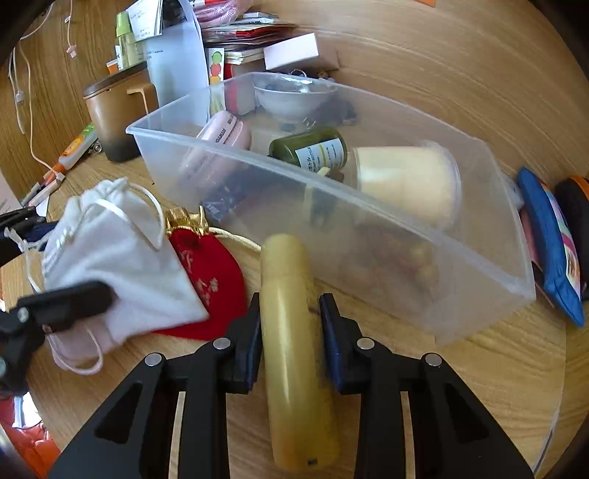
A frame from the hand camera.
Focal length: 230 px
How far from the spot at pixel <195, 262> is the spot at pixel <327, 221>? (Unit: inches) Just the number. -> 3
How far from the spot at pixel <207, 119> is the spot at pixel <123, 200>? (Unit: inches) Just the number. -> 5
How far from the spot at pixel <439, 263> is the spot at pixel <217, 139>? (Unit: inches) Just the number. -> 6
Depth-wise, how much farther is the spot at pixel <195, 262> than the spot at pixel <439, 263>? (Unit: inches) Just the number. -> 2
What depth would a depth sensor at the camera report for the spot at pixel <327, 221>? (Unit: inches) Just the number. -> 4
So how far away from us is the spot at pixel <207, 119> in this picture? (Unit: inches) Just the number. -> 7
Less than 4 in from the camera: is that where the spot at pixel <217, 139> is? Return a boolean. -> False
Tell me whether the spot at pixel <123, 200> is closer to the camera than the spot at pixel <451, 242>. Return a boolean. -> False
